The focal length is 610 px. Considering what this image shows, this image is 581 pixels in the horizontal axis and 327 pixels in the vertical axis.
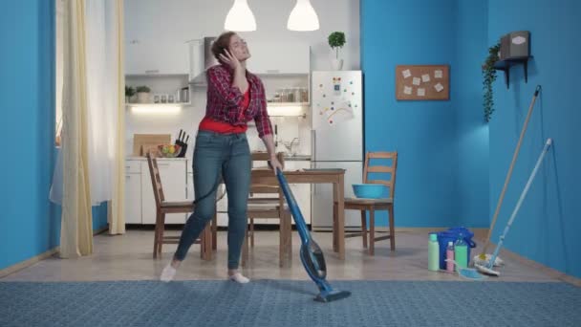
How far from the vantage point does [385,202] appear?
504cm

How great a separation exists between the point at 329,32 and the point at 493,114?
107 inches

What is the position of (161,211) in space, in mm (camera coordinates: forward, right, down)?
(4633, -969, 364)

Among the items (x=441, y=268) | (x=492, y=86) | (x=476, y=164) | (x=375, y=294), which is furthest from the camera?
(x=476, y=164)

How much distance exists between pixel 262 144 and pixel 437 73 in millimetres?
2161

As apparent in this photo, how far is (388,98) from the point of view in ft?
22.0

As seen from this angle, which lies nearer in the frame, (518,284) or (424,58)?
(518,284)

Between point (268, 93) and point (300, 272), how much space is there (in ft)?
11.6

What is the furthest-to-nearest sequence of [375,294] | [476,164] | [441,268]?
[476,164] > [441,268] > [375,294]

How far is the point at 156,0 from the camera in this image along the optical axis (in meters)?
7.34

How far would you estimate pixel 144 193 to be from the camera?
22.2ft

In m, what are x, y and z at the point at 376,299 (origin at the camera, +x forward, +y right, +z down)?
(3.24, 0.46, 0.72)

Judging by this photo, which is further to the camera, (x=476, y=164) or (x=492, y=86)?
(x=476, y=164)

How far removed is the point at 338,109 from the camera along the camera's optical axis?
6699mm

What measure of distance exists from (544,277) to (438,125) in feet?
9.89

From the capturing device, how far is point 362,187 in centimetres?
511

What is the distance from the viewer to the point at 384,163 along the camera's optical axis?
6672 millimetres

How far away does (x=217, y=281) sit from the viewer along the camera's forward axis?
3.73 m

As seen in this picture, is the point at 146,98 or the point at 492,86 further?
the point at 146,98

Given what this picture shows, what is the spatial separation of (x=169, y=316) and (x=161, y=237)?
73.8 inches

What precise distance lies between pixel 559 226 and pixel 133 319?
2.63 m

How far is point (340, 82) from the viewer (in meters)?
6.72

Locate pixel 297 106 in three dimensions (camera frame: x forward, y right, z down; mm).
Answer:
(7230, 84, -669)
